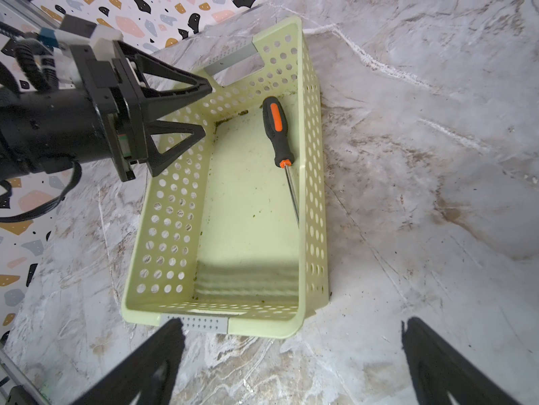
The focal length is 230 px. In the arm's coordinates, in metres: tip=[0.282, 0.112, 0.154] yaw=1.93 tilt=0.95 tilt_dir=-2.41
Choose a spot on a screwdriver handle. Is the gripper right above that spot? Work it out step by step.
Screwdriver handle: at (276, 124)
Spot straight below the gripper: (360, 313)
Gap right in the picture ~ -0.078 m
Gap up in the picture ~ 0.208 m
Picture right, in the arm's axes = (cos(yaw), sin(yaw)) = (cos(1.93), sin(1.93)) = (-0.352, 0.936)
Picture up, in the arm's axes = (-sin(yaw), cos(yaw)) = (-0.936, -0.352)
Move = gap right * picture right + gap up * picture up = -0.078 * (-0.352, 0.936) + 0.208 * (-0.936, -0.352) = (-0.167, -0.146) m
Goal = tip + move = (0.282, 0.112) + (-0.167, -0.146) = (0.115, -0.034) m
Distance to move = sqrt((-0.167)**2 + (-0.146)**2) = 0.222 m
Lined up (within 0.02 m)? 0.222 >= 0.02, so no
